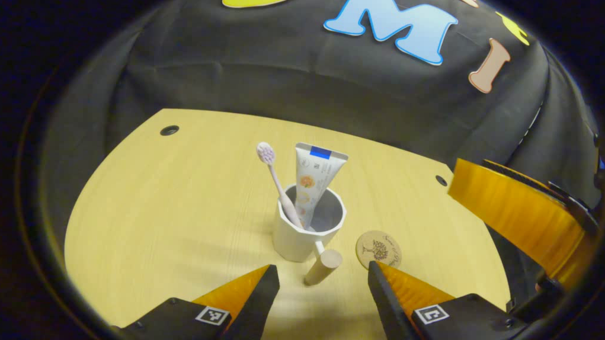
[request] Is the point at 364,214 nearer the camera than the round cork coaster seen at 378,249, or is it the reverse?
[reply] In the comparison between the point at 364,214 and the round cork coaster seen at 378,249, the closer to the camera is the round cork coaster seen at 378,249.
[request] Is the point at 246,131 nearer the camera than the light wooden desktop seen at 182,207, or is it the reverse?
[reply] In the comparison between the point at 246,131 and the light wooden desktop seen at 182,207, the closer to the camera is the light wooden desktop seen at 182,207.
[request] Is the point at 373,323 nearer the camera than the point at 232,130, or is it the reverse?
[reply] In the comparison between the point at 373,323 and the point at 232,130, the closer to the camera is the point at 373,323.
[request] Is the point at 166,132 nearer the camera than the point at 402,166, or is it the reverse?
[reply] In the comparison between the point at 166,132 and the point at 402,166, the closer to the camera is the point at 166,132.
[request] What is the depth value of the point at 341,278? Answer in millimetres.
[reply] The range from the camera to the point at 341,278 is 250 mm.
